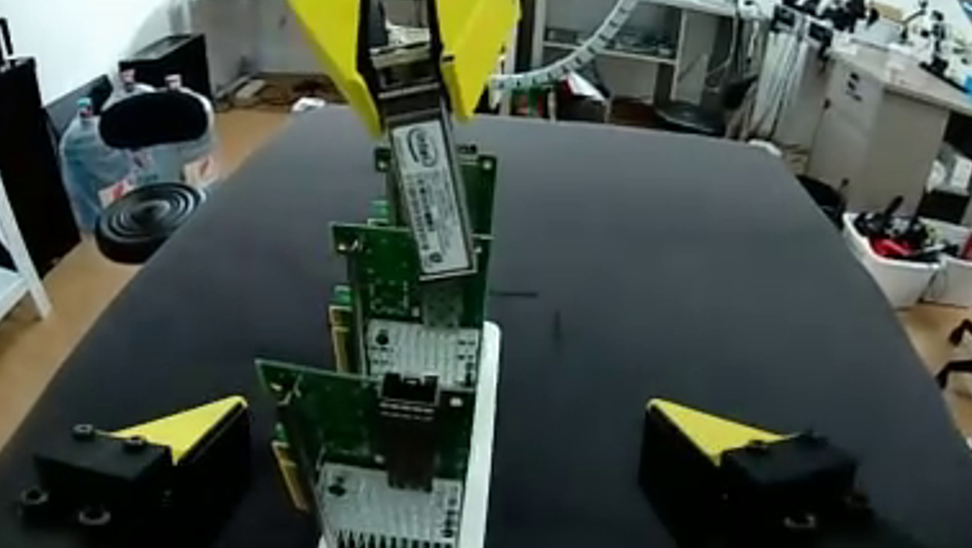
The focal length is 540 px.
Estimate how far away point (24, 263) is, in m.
1.24
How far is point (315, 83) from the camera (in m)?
3.17
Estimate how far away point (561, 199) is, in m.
0.54
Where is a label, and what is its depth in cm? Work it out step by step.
Position in the image: (423, 158)
Endpoints: (414, 123), (447, 274)
Apparent size = √((447 - 414)² + (274 - 123)²) = 155 px
True size ≈ 3.7 cm
Distance = focal length · true size / apparent size = 540 · 3.7 / 155 = 12.9 cm
